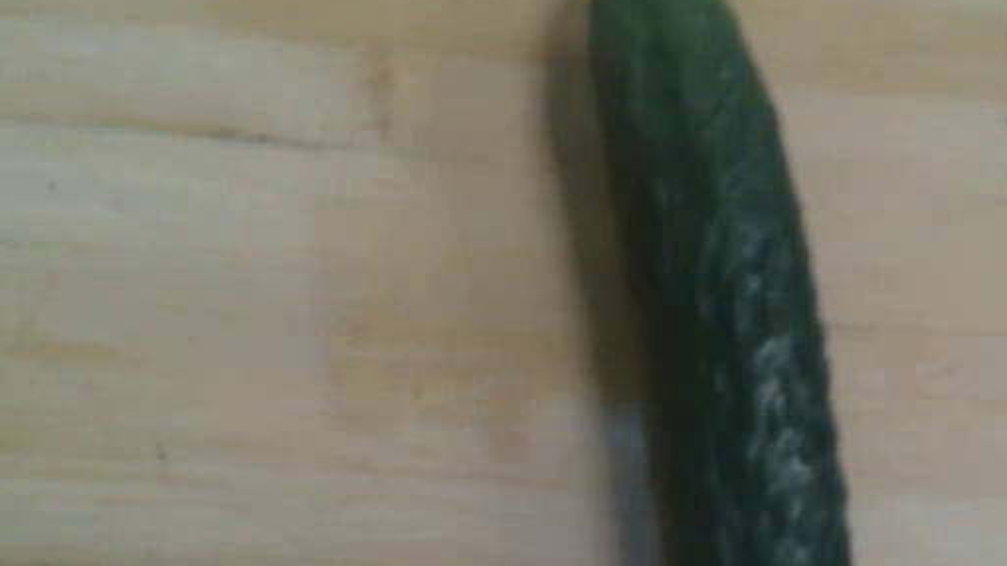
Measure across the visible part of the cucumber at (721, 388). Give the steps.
Actual size ≈ 3.4 cm
Opposite edges: (656, 399), (828, 372)
Size in the image = sqrt((828 - 656)^2 + (399 - 372)^2) = 174 px
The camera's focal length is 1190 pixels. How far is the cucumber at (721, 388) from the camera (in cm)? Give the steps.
Depth = focal length * actual size / size in the image = 1190 * 3.4 / 174 = 23.3 cm
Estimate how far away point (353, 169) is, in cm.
26.0
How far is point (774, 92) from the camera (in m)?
0.28
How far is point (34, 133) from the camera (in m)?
0.25
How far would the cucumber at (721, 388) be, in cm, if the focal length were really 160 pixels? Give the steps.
Depth = focal length * actual size / size in the image = 160 * 3.4 / 174 = 3.1 cm
